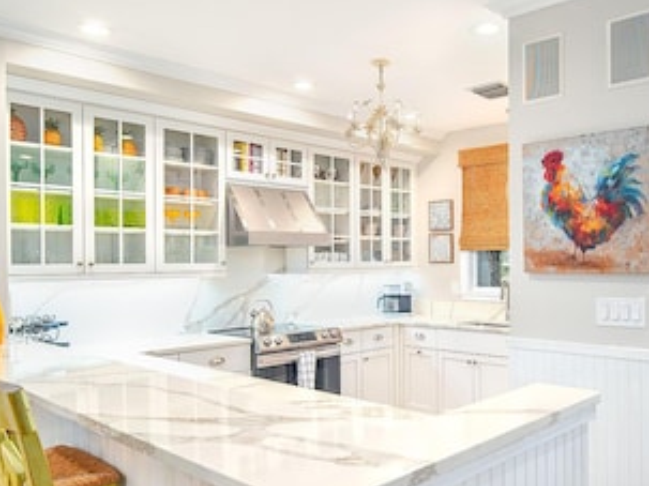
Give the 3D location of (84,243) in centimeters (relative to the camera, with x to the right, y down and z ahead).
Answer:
(-138, 1, 400)

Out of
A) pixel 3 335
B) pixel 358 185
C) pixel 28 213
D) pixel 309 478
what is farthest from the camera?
pixel 358 185

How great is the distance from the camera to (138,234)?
4242mm

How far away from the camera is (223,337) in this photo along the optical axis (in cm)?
436

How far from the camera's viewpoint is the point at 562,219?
8.73 ft

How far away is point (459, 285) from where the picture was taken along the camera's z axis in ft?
18.6

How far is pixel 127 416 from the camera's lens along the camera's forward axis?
168cm

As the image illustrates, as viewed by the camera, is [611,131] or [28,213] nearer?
[611,131]

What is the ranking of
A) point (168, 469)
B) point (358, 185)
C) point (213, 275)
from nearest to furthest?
point (168, 469)
point (213, 275)
point (358, 185)

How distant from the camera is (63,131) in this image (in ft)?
13.1

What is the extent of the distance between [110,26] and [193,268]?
5.42 feet

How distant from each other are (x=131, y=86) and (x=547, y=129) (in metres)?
2.43

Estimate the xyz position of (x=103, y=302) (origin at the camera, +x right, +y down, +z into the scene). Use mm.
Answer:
(-1371, 391, 4304)

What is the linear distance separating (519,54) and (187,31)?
5.63 ft

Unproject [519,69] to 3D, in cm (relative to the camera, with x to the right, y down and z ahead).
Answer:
(92, -81, 287)

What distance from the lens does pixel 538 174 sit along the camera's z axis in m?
2.76

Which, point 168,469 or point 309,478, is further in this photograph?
point 168,469

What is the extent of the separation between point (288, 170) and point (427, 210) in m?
1.52

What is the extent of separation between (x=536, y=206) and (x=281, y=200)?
2.44 m

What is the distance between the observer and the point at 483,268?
5565 mm

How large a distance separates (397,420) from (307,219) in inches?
134

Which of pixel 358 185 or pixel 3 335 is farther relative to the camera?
pixel 358 185

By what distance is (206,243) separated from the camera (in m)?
4.58
